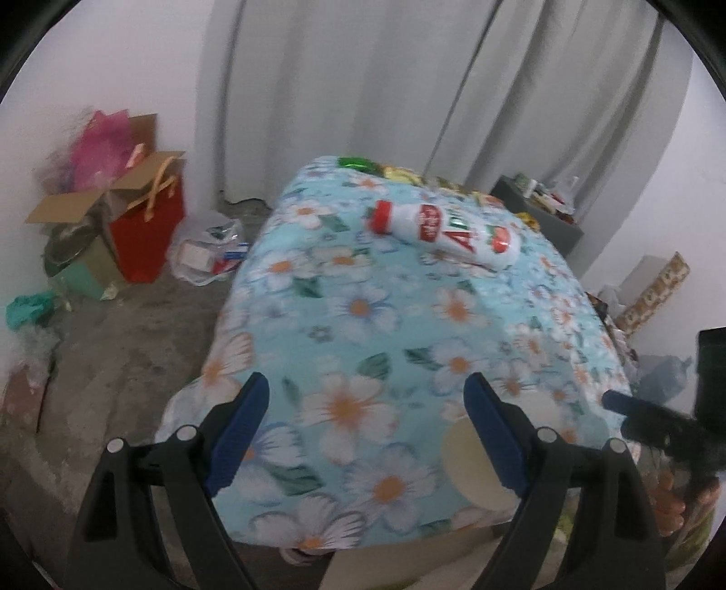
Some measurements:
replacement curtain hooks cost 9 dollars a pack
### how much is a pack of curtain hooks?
9 dollars

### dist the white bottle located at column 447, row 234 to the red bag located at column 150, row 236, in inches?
~35.1 in

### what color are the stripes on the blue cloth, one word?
Flowers

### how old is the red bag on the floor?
Can't tell the bag's age from a photo.

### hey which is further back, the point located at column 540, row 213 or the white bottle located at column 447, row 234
the point located at column 540, row 213

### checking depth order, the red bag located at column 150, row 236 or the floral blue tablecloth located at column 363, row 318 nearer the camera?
the floral blue tablecloth

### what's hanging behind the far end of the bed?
pale grey curtains

